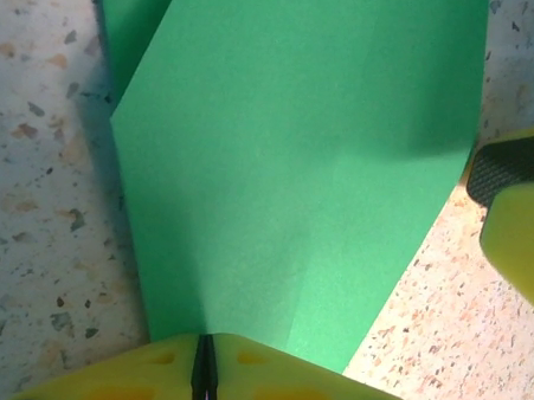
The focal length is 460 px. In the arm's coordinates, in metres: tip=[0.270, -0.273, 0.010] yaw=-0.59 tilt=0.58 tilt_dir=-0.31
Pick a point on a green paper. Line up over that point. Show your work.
Green paper: pixel (295, 121)
Where the gripper would land: (201, 350)
Offset right in the image ~ 0.021 m
Offset up in the image ~ 0.044 m
Image right, in the arm's axes = (cos(yaw), sin(yaw)) = (cos(-0.59), sin(-0.59)) = (0.831, -0.556)
Image up, in the arm's axes = (-sin(yaw), cos(yaw)) = (0.556, 0.831)
Move = offset right * image right + offset up * image up = 0.021 * (0.831, -0.556) + 0.044 * (0.556, 0.831) = (0.042, 0.025) m
Target = tip + move = (0.270, -0.273) + (0.042, 0.025) = (0.312, -0.248) m
Distance to move = sqrt(0.042**2 + 0.025**2) = 0.049 m
Already lined up (within 0.02 m)? 0.049 >= 0.02, so no
